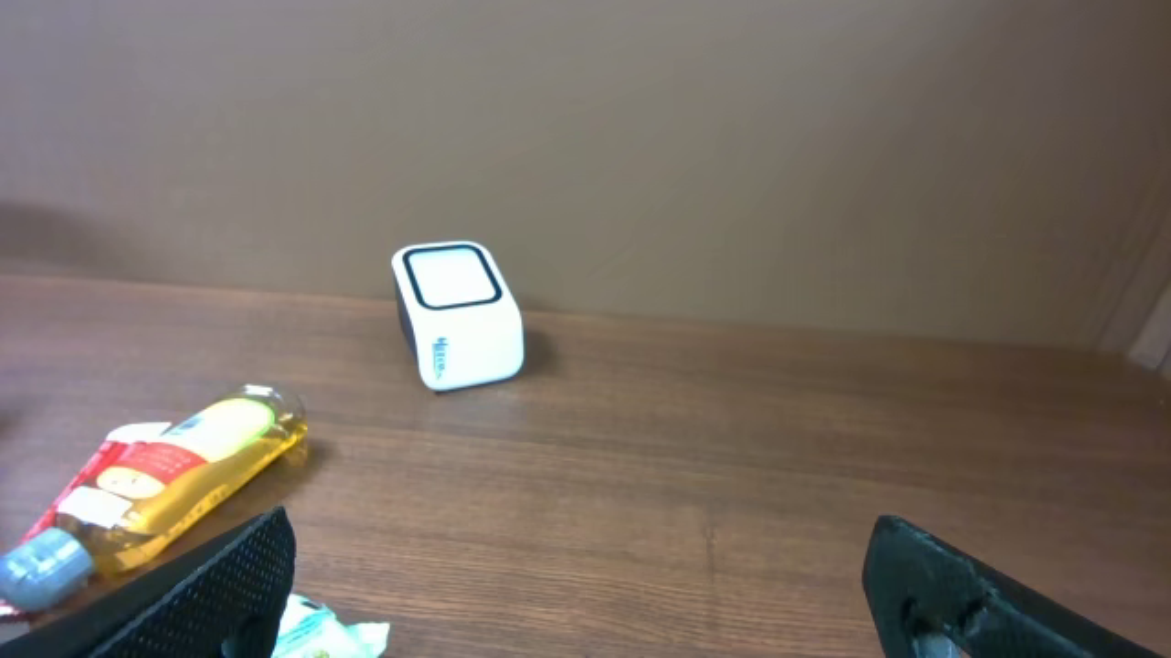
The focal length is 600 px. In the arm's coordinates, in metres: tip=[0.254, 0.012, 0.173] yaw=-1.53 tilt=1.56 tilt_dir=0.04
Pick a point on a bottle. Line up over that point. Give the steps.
Bottle: at (136, 501)
Going straight down, the gripper lands: below the image
Gap right in the image: about -0.219 m
Gap up in the image: about 0.158 m
Image right, in the arm's axes = (cos(yaw), sin(yaw)) = (cos(-1.53), sin(-1.53)) = (0.041, -0.999)
Image up, in the arm's axes = (-sin(yaw), cos(yaw)) = (0.999, 0.041)
Move = gap right * image right + gap up * image up = -0.219 * (0.041, -0.999) + 0.158 * (0.999, 0.041) = (0.149, 0.225) m
Target = tip + move = (0.254, 0.012) + (0.149, 0.225) = (0.403, 0.237) m
Distance to move = sqrt(0.149^2 + 0.225^2) = 0.270 m
Lined up already (within 0.02 m)? 0.270 >= 0.02, so no
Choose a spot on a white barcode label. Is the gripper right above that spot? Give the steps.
White barcode label: at (92, 503)
Going straight down, the gripper lands: below the image
Gap right in the image: about -0.236 m
Gap up in the image: about 0.153 m
Image right, in the arm's axes = (cos(yaw), sin(yaw)) = (cos(-1.53), sin(-1.53)) = (0.041, -0.999)
Image up, in the arm's axes = (-sin(yaw), cos(yaw)) = (0.999, 0.041)
Move = gap right * image right + gap up * image up = -0.236 * (0.041, -0.999) + 0.153 * (0.999, 0.041) = (0.143, 0.242) m
Target = tip + move = (0.254, 0.012) + (0.143, 0.242) = (0.397, 0.254) m
Distance to move = sqrt(0.143^2 + 0.242^2) = 0.281 m
Lined up (within 0.02 m)? 0.281 >= 0.02, so no
